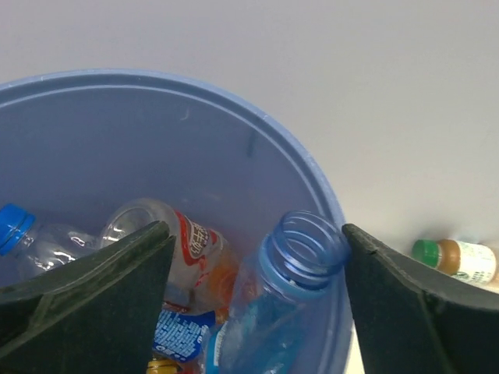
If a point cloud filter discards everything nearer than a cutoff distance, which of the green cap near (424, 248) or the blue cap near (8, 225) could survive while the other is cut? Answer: the green cap
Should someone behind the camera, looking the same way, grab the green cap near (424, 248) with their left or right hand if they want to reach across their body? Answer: left
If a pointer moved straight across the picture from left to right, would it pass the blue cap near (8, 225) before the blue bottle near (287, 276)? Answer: yes
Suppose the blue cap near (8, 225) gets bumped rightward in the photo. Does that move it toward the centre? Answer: yes
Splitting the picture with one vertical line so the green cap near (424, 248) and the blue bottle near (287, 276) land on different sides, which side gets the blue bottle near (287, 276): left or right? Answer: left
